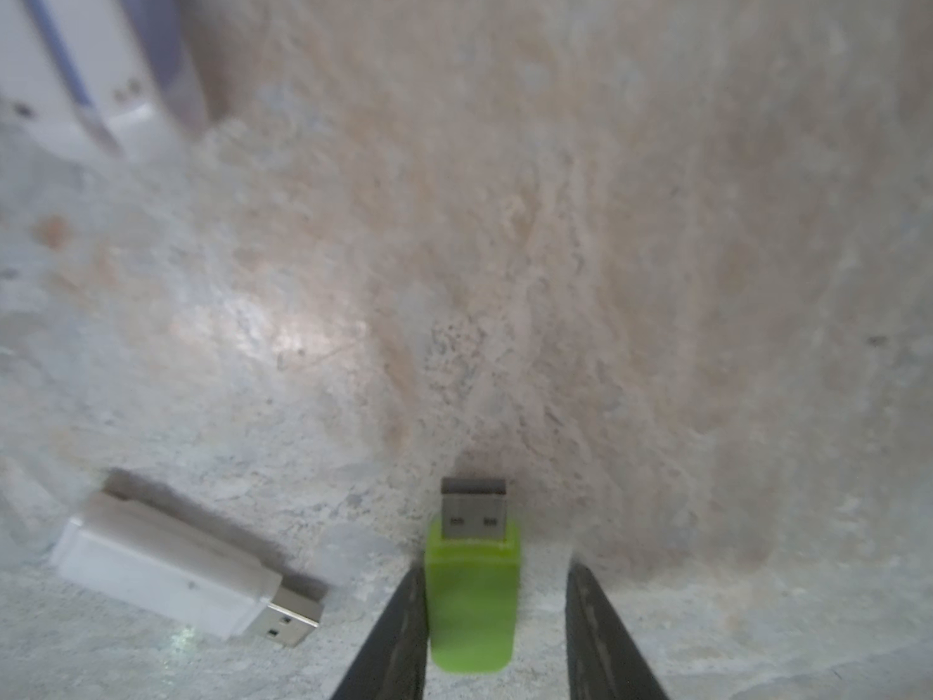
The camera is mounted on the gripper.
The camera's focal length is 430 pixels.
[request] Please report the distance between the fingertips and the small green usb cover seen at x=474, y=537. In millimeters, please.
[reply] 20 millimeters
